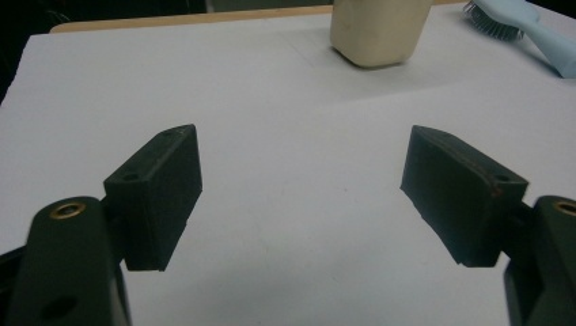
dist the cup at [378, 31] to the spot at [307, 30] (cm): 13.6
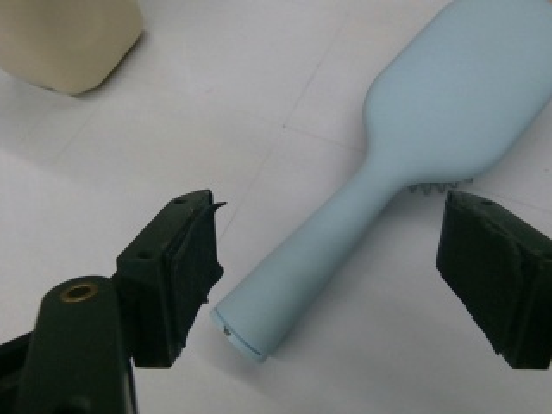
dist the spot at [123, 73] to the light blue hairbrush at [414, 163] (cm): 20.2
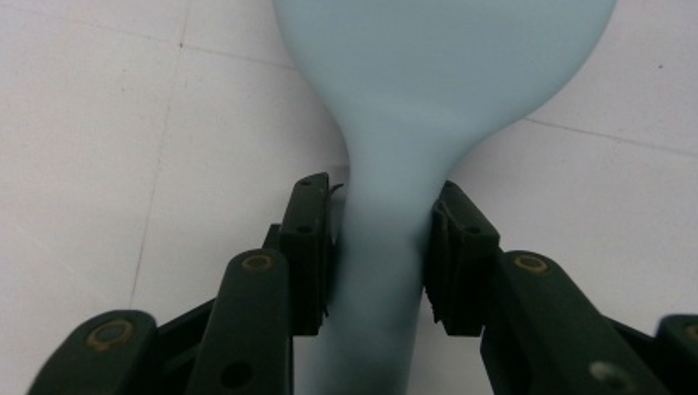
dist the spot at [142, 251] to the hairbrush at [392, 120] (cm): 8.3
